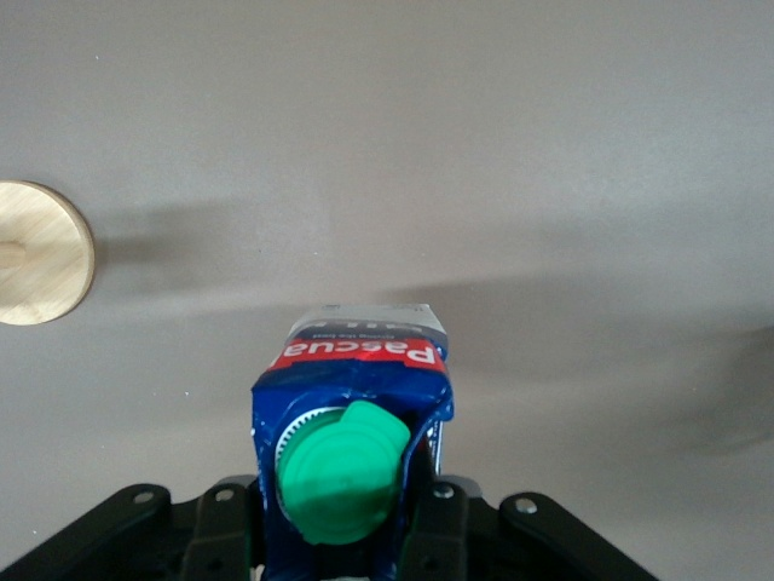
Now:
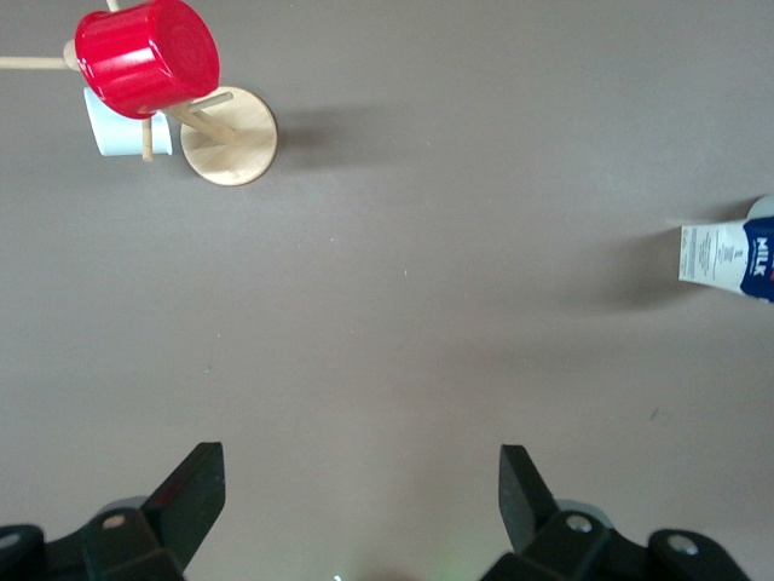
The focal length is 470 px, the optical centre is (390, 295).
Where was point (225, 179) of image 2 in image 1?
[18, 317]
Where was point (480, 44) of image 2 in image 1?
[385, 105]
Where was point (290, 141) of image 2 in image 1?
[115, 256]
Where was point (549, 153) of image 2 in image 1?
[495, 259]
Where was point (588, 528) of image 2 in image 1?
on the gripper
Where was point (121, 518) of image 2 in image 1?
on the gripper
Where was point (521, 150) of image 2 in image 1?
[455, 257]
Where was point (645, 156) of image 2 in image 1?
[631, 258]
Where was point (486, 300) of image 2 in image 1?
hidden
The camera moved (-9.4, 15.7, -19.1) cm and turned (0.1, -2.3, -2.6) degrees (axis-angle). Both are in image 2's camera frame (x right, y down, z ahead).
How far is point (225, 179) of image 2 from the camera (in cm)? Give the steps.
In image 1: (18, 317)
Lens distortion: small
Corrected for the turn = (18, 317) rotated by (-0.1, 2.3, 2.6) degrees = (47, 301)
Disparity in x = 47 - 225 = -178 px
Pixels from centre = 47 - 390 = -343 px
Depth = (focal length · move right - pixels from centre · move ahead) / disparity = (470 · (-9.4) - (-343) · (-19.1)) / (-178) = (-4418 - 6551.3) / (-178) = -10969.3 / (-178) = 61.6 cm
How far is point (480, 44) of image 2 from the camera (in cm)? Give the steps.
In image 1: (385, 105)
Lens distortion: small
Corrected for the turn = (385, 105) rotated by (-0.1, 2.3, 2.6) degrees = (412, 106)
Disparity in x = 412 - 480 = -68 px
Pixels from centre = 412 - 390 = 22 px
Depth = (focal length · move right - pixels from centre · move ahead) / disparity = (470 · (-9.4) - 22 · (-19.1)) / (-68) = (-4418 - (-420.2)) / (-68) = -3997.8 / (-68) = 58.8 cm
